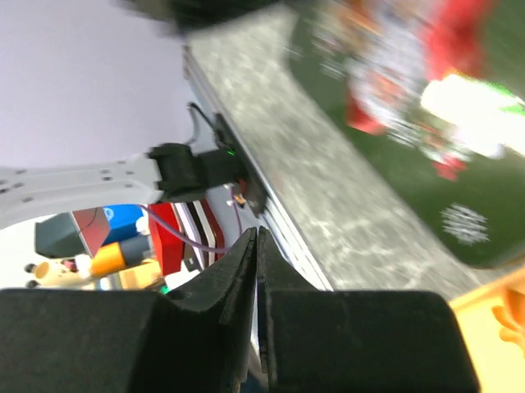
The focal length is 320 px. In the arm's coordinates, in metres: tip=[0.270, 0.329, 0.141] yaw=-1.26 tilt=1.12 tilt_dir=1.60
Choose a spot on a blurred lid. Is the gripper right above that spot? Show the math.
Blurred lid: at (467, 106)
Where the gripper would land: (365, 198)
Offset right in the image ~ 0.034 m
Offset up in the image ~ 0.061 m
Image right, in the arm's axes = (cos(yaw), sin(yaw)) = (cos(-1.26), sin(-1.26)) = (0.306, -0.952)
Image up, in the arm's axes = (-sin(yaw), cos(yaw)) = (0.952, 0.306)
Move = offset right * image right + offset up * image up = 0.034 * (0.306, -0.952) + 0.061 * (0.952, 0.306) = (0.068, -0.014) m
Target = tip + move = (0.270, 0.329) + (0.068, -0.014) = (0.338, 0.315) m
Distance to move = sqrt(0.068**2 + (-0.014)**2) = 0.069 m
Lined up (within 0.02 m)? 0.069 >= 0.02, so no
